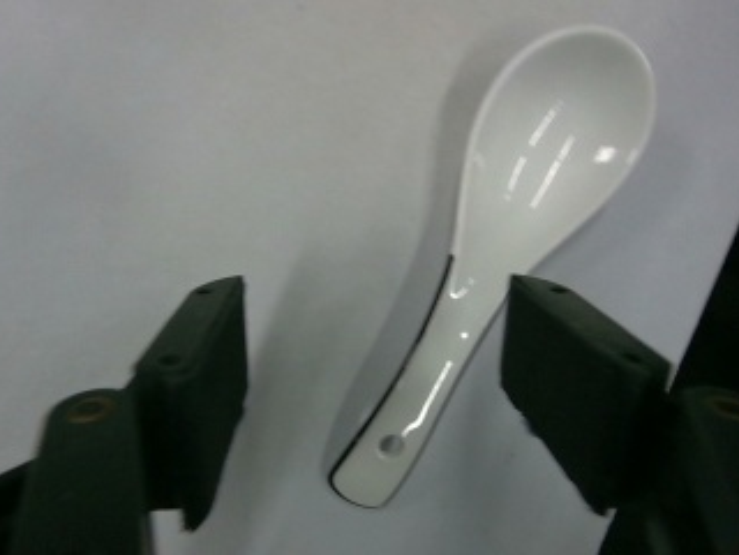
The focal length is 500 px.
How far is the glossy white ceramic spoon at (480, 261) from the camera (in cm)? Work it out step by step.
True span ≈ 14.8 cm
Edges: (341, 493), (617, 33)
Span in pixels = sqrt((617 - 341)^2 + (493 - 33)^2) = 536 px
Distance = focal length * true span / span in pixels = 500 * 14.8 / 536 = 13.8 cm
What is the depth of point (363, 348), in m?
0.136
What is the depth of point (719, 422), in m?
0.063
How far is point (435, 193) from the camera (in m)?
0.140
